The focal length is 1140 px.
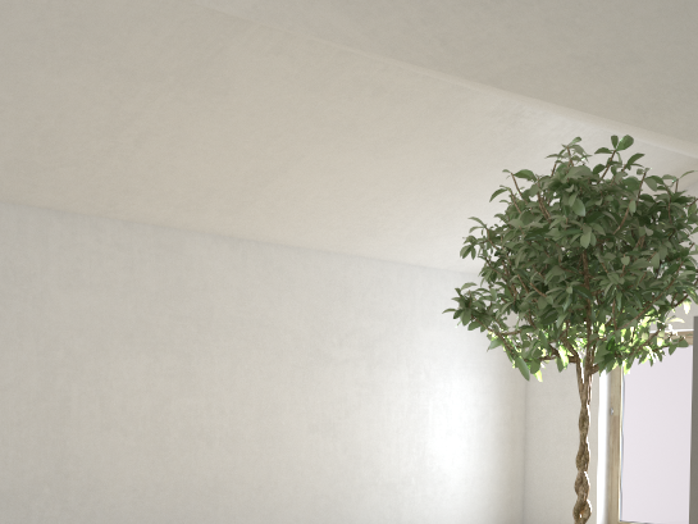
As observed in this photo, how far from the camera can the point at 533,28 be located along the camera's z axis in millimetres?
6365

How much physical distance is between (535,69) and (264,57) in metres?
2.02

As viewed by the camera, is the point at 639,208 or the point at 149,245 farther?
the point at 149,245

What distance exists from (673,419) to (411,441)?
2.64 meters

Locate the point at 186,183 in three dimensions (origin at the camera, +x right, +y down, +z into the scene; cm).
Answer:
(-128, -60, 910)

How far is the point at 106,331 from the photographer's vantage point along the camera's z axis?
9191 mm

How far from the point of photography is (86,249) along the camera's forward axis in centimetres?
915

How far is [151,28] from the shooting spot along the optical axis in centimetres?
732

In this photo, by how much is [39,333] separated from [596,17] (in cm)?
489

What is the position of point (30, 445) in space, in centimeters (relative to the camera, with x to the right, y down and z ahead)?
(-246, 140, 864)

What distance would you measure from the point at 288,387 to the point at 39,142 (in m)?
3.37

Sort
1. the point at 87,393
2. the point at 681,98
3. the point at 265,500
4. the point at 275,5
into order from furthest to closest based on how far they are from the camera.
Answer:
the point at 265,500 → the point at 87,393 → the point at 275,5 → the point at 681,98

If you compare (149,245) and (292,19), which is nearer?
(292,19)

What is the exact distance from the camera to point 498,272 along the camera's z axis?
3470mm

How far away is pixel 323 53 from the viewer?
26.2ft

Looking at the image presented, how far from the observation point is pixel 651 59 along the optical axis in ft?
20.6

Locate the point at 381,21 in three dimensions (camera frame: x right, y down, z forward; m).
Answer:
(0.18, -1.35, 6.74)

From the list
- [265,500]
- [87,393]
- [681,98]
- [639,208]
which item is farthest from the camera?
[265,500]

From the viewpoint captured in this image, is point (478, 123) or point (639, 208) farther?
point (478, 123)

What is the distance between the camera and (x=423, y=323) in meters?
11.6

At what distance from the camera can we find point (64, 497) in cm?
877

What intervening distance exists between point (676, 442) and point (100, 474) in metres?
5.76

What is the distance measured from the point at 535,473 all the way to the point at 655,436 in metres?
1.45
